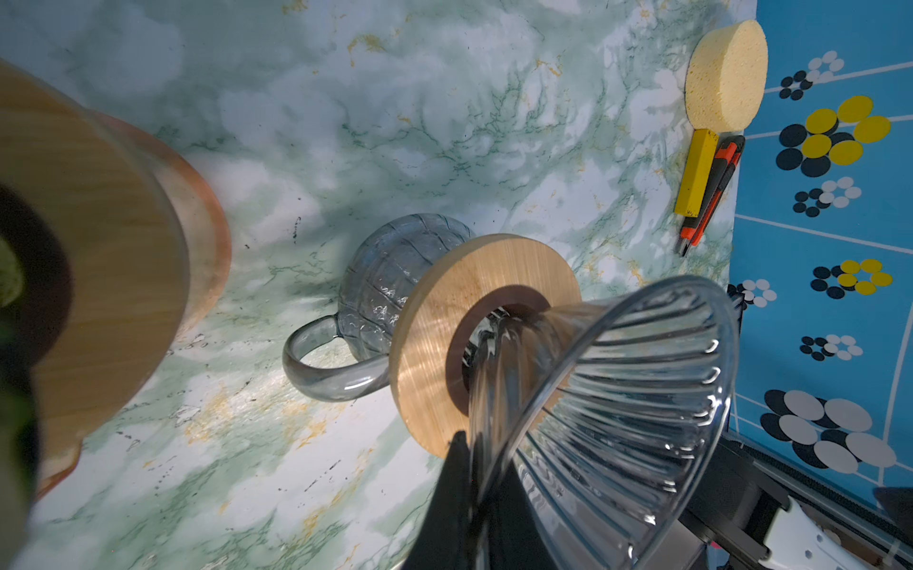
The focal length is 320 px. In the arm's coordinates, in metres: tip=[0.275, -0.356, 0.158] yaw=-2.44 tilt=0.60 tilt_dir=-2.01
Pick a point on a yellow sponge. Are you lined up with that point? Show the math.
Yellow sponge: at (727, 68)
Where the gripper would land if it went straight down: (422, 384)
Gap right in the picture ≈ 0.360 m
Gap up in the picture ≈ 0.178 m
Picture right, in the arm's axes = (cos(yaw), sin(yaw)) = (cos(-2.44), sin(-2.44)) = (-0.764, -0.645)
Picture up, in the arm's axes = (-sin(yaw), cos(yaw)) = (0.645, -0.764)
Move = gap right × picture right + gap up × picture up = 0.360 × (-0.764, -0.645) + 0.178 × (0.645, -0.764) = (-0.160, -0.368) m
New position = tip + move = (0.275, -0.356) + (-0.160, -0.368) = (0.115, -0.724) m
Length of the move = √((-0.160)² + (-0.368)²) = 0.401 m
Lined up (within 0.02 m)? 0.401 ≥ 0.02, so no
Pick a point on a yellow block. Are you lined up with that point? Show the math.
Yellow block: at (705, 139)
Where the gripper would land if it went straight down: (422, 384)
Gap right in the picture ≈ 0.380 m
Gap up in the picture ≈ 0.117 m
Picture right, in the arm's axes = (cos(yaw), sin(yaw)) = (cos(-2.44), sin(-2.44)) = (-0.764, -0.645)
Picture up, in the arm's axes = (-sin(yaw), cos(yaw)) = (0.645, -0.764)
Move = gap right × picture right + gap up × picture up = 0.380 × (-0.764, -0.645) + 0.117 × (0.645, -0.764) = (-0.215, -0.334) m
New position = tip + move = (0.275, -0.356) + (-0.215, -0.334) = (0.060, -0.690) m
Length of the move = √((-0.215)² + (-0.334)²) = 0.397 m
Lined up (within 0.02 m)? 0.397 ≥ 0.02, so no
